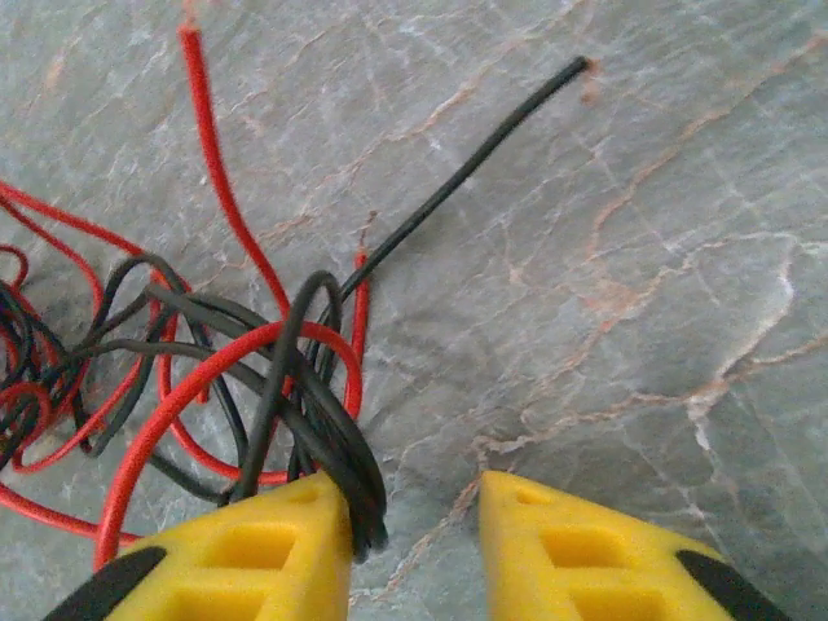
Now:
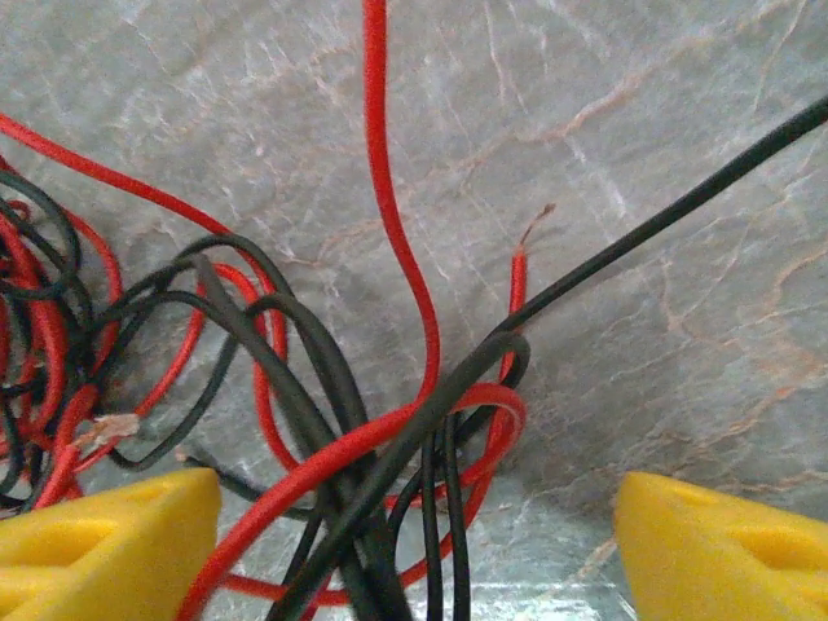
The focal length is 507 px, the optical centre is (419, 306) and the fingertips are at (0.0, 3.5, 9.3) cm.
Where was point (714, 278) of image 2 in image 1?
[545, 232]
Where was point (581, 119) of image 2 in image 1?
[436, 117]
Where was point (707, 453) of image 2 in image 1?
[548, 389]
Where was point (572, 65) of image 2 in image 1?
[428, 75]
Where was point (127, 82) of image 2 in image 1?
[114, 141]
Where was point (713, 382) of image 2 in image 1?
[550, 323]
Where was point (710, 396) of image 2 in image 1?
[548, 336]
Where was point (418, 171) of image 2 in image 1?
[317, 178]
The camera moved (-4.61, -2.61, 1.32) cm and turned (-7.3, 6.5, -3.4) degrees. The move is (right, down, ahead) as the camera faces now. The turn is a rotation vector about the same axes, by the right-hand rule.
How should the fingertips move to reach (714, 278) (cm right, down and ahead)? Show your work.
Same point in image 1: (545, 232)
Lens distortion: small
Corrected for the turn = (545, 232) rotated by (7.3, -6.5, 3.4) degrees = (494, 173)
Disparity in x = 494 - 714 = -220 px
Pixels from centre = 494 - 419 = 75 px
Depth = (focal length * move right - pixels from centre * move ahead) / disparity = (507 * (-4.61) - 75 * 1.32) / (-220) = (-2337.27 - 99) / (-220) = -2436.27 / (-220) = 11.1 cm
Right of the camera = (x - centre x) * depth / focal length = (714 - 419) * 11.1 / 507 = 6.5 cm
Down from the camera = (y - centre y) * depth / focal length = (278 - 306) * 11.1 / 507 = -0.6 cm
Offset = (right, down, depth) - fingertips = (6.5, -0.6, 11.1) - (0.0, 3.5, 9.3) = (6.5, -4.1, 1.8) cm
Between the fingers? no
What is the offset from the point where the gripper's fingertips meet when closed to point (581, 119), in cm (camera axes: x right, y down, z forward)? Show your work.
Same point in image 1: (436, 117)
Lens distortion: small
Corrected for the turn = (436, 117) rotated by (7.3, -6.5, 3.4) degrees = (392, 39)
Disparity in x = 392 - 581 = -189 px
Pixels from centre = 392 - 419 = -27 px
Depth = (focal length * move right - pixels from centre * move ahead) / disparity = (507 * (-4.61) - (-27) * 1.32) / (-189) = (-2337.27 - (-35.64)) / (-189) = -2301.63 / (-189) = 12.2 cm
Right of the camera = (x - centre x) * depth / focal length = (581 - 419) * 12.2 / 507 = 3.9 cm
Down from the camera = (y - centre y) * depth / focal length = (119 - 306) * 12.2 / 507 = -4.5 cm
Offset = (right, down, depth) - fingertips = (3.9, -4.5, 12.2) - (0.0, 3.5, 9.3) = (3.9, -8.0, 2.9) cm
Between the fingers? no
